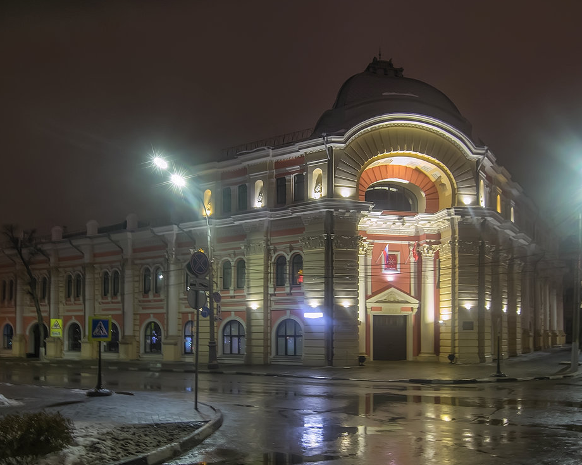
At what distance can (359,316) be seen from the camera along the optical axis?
36.5 m

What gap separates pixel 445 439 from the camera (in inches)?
433

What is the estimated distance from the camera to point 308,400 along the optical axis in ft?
56.8

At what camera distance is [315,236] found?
3389 centimetres

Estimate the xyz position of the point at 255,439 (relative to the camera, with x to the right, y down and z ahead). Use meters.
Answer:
(-0.63, 3.68, 11.23)

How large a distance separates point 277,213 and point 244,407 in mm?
20556

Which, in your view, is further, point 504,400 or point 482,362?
point 482,362

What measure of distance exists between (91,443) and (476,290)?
3021 centimetres

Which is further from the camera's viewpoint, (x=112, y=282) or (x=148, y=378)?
(x=112, y=282)

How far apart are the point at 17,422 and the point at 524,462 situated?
702cm

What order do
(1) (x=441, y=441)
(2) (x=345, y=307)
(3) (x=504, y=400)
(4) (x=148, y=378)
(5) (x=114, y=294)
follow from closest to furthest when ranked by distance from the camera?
1. (1) (x=441, y=441)
2. (3) (x=504, y=400)
3. (4) (x=148, y=378)
4. (2) (x=345, y=307)
5. (5) (x=114, y=294)

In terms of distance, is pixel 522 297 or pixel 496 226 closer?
pixel 496 226

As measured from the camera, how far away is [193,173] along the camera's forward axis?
41128 mm

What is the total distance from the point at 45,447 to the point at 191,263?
706 cm

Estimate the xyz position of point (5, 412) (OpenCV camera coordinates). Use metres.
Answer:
(-5.89, 3.72, 12.97)

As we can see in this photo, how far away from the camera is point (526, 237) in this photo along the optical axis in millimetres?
46285

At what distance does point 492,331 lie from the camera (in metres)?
38.6

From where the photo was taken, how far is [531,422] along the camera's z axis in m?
13.0

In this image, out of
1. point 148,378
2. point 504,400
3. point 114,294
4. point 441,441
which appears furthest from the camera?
point 114,294

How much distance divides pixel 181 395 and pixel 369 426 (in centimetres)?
732

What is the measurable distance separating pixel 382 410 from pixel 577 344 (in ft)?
59.8

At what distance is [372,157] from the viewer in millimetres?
35244

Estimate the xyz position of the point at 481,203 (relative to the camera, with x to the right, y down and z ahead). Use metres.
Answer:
(10.94, -1.67, 36.54)
